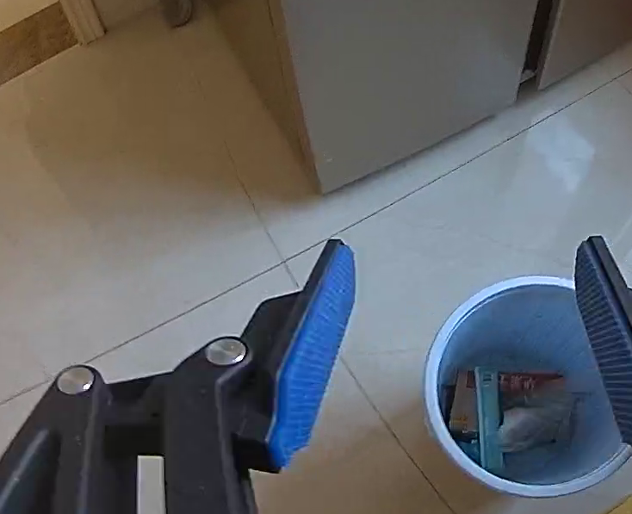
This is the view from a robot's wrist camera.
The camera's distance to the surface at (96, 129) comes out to 1.03 m.
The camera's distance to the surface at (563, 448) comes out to 0.61 m.
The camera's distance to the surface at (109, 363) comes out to 0.82 m.
